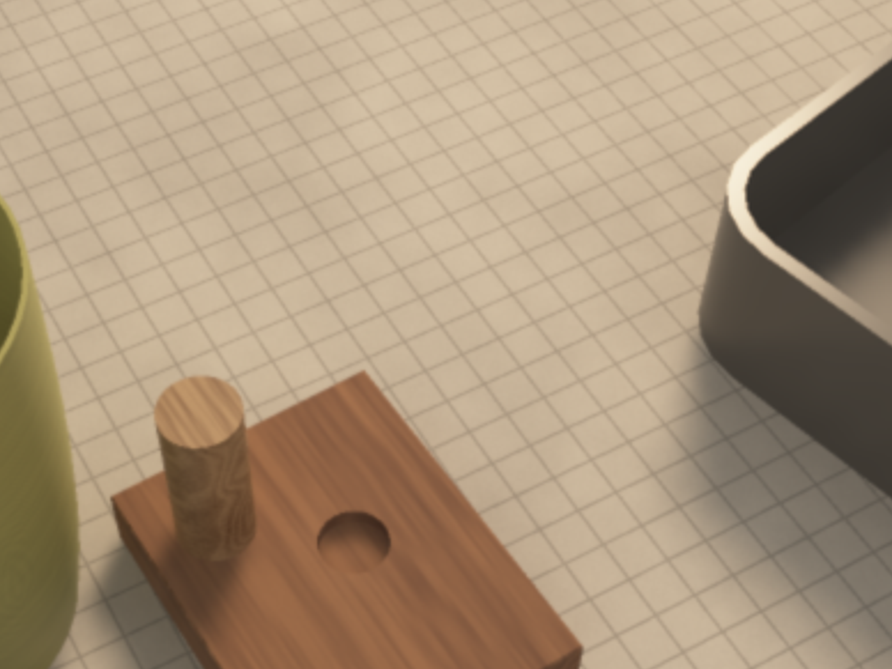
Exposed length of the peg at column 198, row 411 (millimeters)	45
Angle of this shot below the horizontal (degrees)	51
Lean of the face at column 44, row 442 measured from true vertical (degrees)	1
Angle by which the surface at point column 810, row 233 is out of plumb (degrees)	90
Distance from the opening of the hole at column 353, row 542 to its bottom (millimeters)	5
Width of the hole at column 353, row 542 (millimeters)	17
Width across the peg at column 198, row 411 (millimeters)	19
